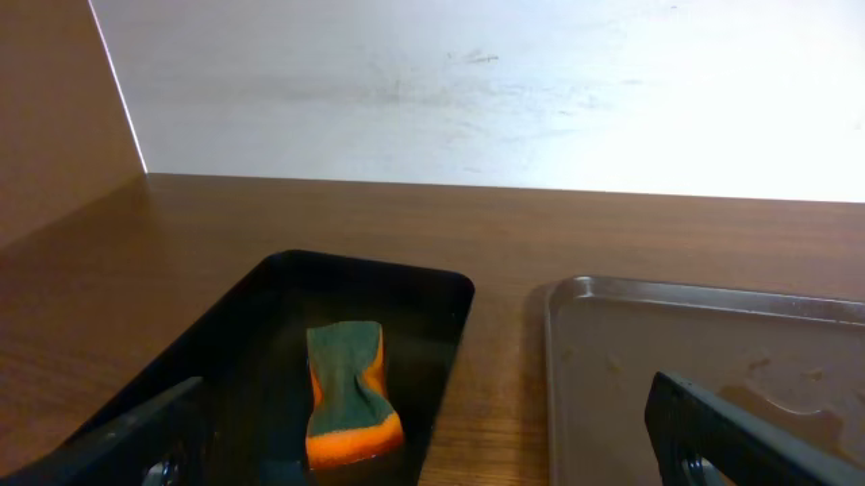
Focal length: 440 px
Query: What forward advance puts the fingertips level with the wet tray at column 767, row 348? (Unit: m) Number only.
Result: 0.200
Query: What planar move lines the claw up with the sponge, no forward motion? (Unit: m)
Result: 0.046 to the left / 0.134 down
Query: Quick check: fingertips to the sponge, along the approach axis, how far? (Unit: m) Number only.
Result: 0.109
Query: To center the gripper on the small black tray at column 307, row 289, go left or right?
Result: left
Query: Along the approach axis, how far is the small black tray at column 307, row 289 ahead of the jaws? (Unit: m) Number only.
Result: 0.274
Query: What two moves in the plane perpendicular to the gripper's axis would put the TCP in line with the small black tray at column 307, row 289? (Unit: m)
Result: 0.117 to the left / 0.144 down
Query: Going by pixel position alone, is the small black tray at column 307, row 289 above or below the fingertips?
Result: above
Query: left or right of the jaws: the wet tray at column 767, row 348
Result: right
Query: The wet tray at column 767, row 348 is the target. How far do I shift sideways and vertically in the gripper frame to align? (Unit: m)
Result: 0.261 to the right / 0.152 down
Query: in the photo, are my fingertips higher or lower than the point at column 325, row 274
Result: lower
